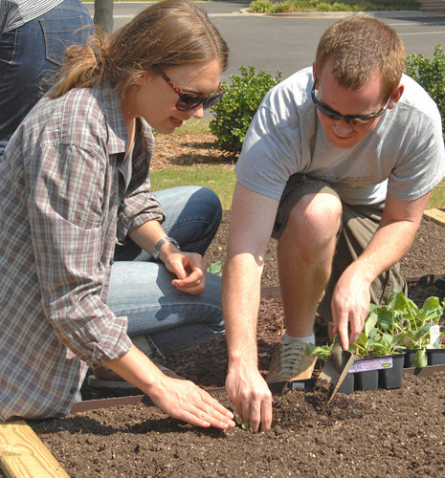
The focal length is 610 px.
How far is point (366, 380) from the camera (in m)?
2.46
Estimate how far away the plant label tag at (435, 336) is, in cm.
260.7
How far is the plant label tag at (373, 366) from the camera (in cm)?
241.5
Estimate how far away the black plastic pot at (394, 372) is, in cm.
246.5
